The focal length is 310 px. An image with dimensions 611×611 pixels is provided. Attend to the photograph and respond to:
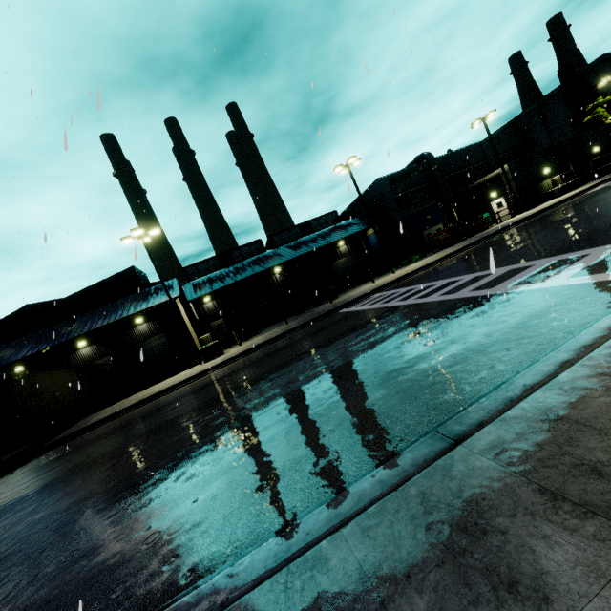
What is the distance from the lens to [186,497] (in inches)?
176

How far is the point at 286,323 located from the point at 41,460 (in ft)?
48.8

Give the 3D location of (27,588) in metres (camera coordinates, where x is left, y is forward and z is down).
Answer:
(3.61, 3.96, 3.67)

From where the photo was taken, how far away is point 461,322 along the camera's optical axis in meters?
6.82

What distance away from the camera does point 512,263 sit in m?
10.7

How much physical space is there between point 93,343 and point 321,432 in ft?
99.1

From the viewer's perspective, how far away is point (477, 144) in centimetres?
3894

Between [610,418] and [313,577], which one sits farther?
[610,418]

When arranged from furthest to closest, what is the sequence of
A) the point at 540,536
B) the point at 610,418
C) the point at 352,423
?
1. the point at 352,423
2. the point at 610,418
3. the point at 540,536

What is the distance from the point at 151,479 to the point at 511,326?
713cm

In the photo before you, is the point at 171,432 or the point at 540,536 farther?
the point at 171,432

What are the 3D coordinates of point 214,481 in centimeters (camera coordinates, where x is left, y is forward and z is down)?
(137, 459, 264)

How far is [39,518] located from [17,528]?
1.65 feet

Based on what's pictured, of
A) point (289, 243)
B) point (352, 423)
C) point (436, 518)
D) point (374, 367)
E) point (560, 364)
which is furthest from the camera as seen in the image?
point (289, 243)

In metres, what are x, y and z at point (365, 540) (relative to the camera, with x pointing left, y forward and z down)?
(-0.43, 2.18, 1.68)

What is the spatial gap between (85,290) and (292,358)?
26.4 m

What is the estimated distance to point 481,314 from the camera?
674 centimetres

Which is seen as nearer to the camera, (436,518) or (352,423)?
(436,518)

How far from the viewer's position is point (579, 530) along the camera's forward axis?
5.49ft

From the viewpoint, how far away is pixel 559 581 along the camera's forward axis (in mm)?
1495

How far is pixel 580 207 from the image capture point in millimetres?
17219

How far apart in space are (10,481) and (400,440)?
1518 cm

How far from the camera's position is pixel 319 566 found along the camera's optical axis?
2141 millimetres
